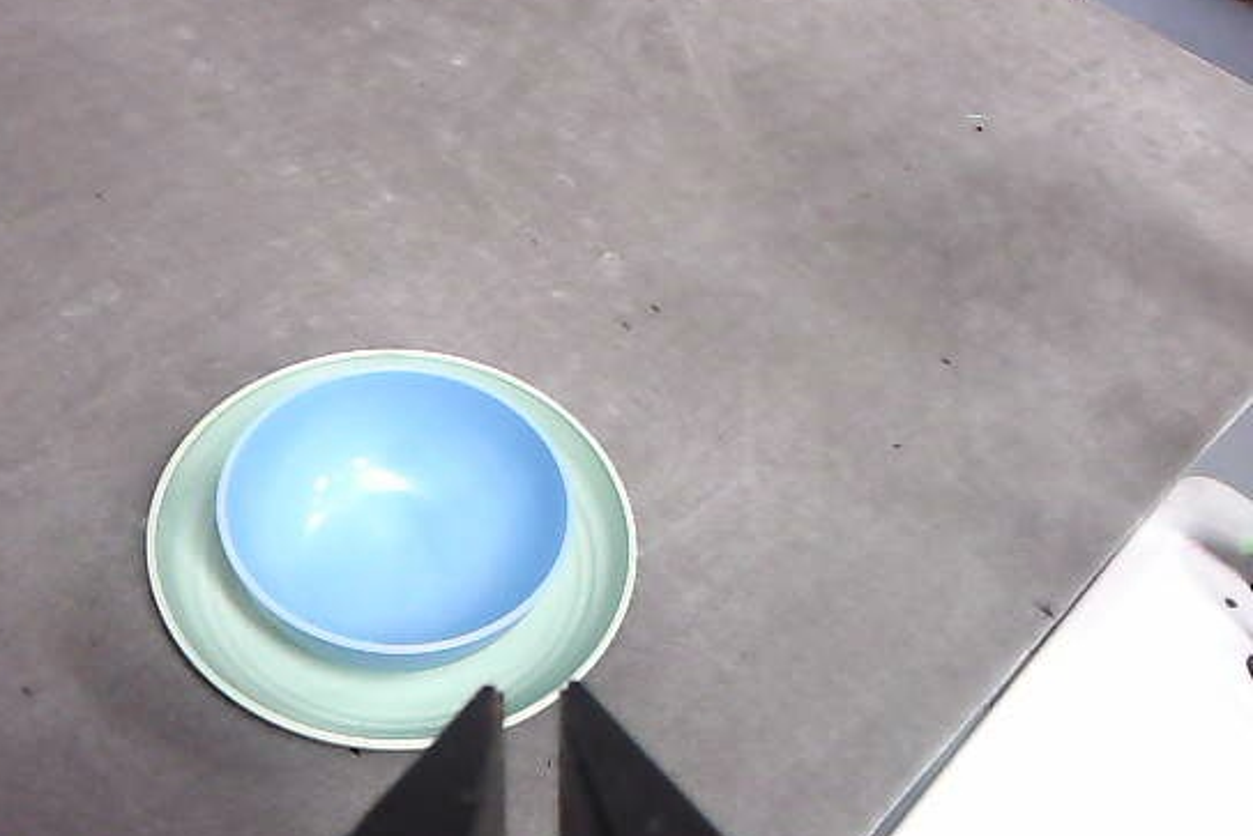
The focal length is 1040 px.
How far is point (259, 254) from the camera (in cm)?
56.3
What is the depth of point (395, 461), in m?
0.476
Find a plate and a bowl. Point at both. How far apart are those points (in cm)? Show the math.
Plate: pixel (339, 703), depth ≈ 40.5 cm
Bowl: pixel (390, 503), depth ≈ 47.1 cm
Offset across the image ≈ 7.6 cm
Depth offset = 47.1 − 40.5 = 6.6 cm
Distance = √(offset across the image² + depth offset²) = √(7.6² + 6.6²) = 10.1 cm
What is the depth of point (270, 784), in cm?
38.6
